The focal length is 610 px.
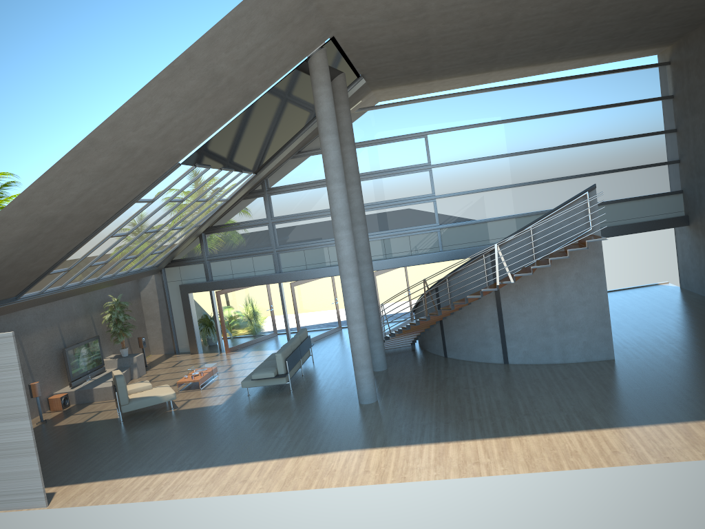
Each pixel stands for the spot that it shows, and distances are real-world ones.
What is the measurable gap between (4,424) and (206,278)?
1038cm

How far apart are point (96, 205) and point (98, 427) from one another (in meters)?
5.06

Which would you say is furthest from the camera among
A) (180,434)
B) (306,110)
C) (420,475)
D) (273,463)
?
(306,110)

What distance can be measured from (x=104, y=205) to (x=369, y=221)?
8.33m

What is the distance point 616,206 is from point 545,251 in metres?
6.54

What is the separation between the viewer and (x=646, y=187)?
17.9m

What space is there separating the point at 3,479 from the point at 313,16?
882cm

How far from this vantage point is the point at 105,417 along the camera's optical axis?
45.5 feet

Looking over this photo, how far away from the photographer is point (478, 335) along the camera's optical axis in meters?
13.8

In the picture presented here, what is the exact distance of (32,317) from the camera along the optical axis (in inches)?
596

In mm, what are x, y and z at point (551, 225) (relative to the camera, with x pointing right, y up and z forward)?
(4092, 801, 12577)

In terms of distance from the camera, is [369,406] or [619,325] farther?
[619,325]

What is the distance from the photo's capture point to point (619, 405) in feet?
33.2

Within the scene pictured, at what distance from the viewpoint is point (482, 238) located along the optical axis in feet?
58.7

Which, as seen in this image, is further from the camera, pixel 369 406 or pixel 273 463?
pixel 369 406

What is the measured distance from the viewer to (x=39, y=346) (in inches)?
600

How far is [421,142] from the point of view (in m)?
17.7

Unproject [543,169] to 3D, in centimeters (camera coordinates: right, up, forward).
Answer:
(555, 277, 1773)

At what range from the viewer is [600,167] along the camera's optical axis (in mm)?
17780

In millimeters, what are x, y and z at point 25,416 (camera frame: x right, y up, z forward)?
(-4958, -2304, 9265)

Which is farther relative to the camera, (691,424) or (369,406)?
(369,406)

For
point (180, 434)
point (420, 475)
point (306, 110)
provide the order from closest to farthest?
point (420, 475) → point (180, 434) → point (306, 110)

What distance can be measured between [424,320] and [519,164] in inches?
273
